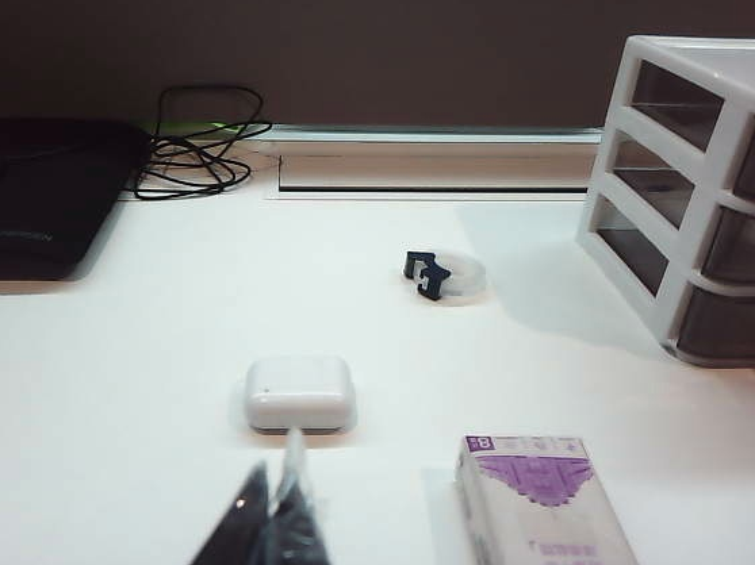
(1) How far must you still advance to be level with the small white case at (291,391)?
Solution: 16.9 cm
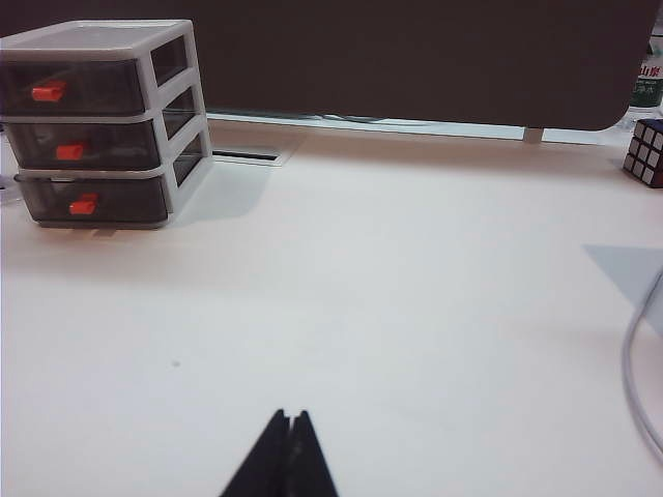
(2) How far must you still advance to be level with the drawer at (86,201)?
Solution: 31.8 cm
